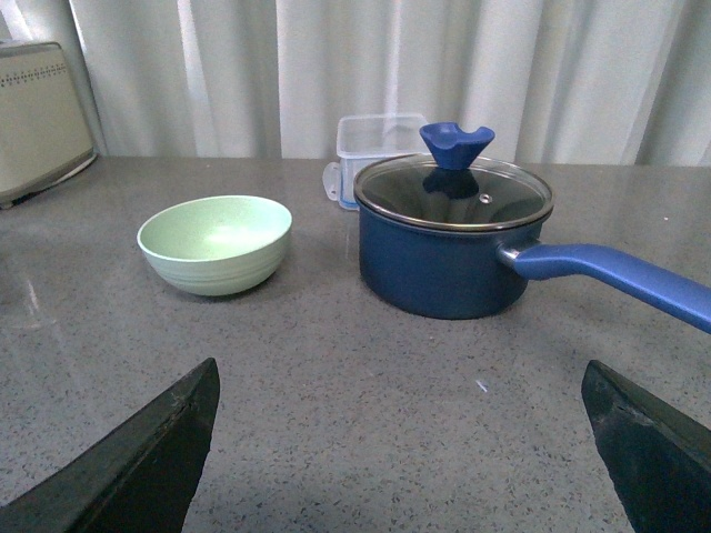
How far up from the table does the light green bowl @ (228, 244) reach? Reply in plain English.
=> It stands 0.057 meters high.
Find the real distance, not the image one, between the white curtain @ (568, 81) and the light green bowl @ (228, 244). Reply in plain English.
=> About 0.583 meters, straight-line.
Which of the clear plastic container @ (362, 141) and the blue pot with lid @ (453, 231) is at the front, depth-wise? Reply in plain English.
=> Closer: the blue pot with lid
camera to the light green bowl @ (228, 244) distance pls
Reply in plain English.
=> Estimated at 0.457 meters.
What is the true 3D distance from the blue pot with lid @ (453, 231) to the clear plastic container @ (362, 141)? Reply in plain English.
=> Approximately 0.458 meters.
